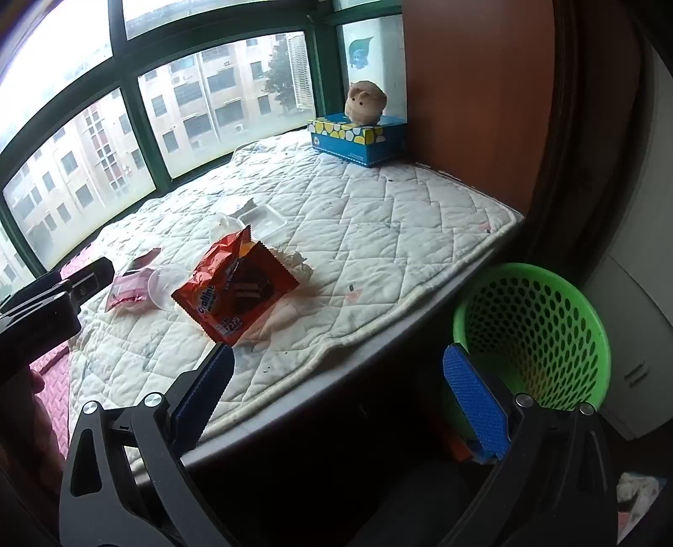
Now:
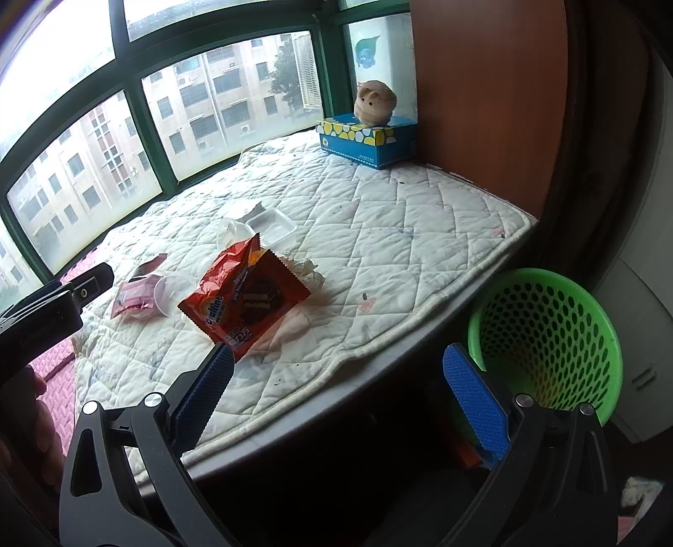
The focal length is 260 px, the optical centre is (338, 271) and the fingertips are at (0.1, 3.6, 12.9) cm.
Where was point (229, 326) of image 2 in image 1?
[221, 315]
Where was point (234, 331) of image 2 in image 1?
[225, 320]
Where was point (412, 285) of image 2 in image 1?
[397, 276]
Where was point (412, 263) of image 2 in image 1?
[398, 256]
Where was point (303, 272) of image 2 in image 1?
[292, 264]
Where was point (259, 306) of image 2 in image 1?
[249, 296]
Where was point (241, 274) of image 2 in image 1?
[232, 264]
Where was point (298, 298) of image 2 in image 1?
[287, 288]
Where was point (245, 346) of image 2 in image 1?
[236, 335]
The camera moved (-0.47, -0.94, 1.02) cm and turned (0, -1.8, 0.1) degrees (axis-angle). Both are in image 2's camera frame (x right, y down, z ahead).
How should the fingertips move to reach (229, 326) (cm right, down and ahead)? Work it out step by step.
Same point in image 1: (221, 315)
Lens distortion: too large to triangulate
Estimated depth ≈ 23.7 cm
Right of the camera ≈ -10.7 cm
Down from the camera ≈ 5.4 cm
From the fingertips = (right, down, depth) − fingertips = (-10.7, 5.4, 23.7) − (0.1, 3.6, 12.9) = (-10.8, 1.8, 10.8) cm
Between the fingers? no
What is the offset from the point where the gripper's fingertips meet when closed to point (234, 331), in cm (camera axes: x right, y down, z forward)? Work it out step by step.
Same point in image 1: (225, 320)
Lens distortion: too large to triangulate
Estimated depth ≈ 24.0 cm
Right of the camera ≈ -10.4 cm
Down from the camera ≈ 6.0 cm
From the fingertips = (right, down, depth) − fingertips = (-10.4, 6.0, 24.0) − (0.1, 3.6, 12.9) = (-10.5, 2.4, 11.1) cm
Between the fingers? no
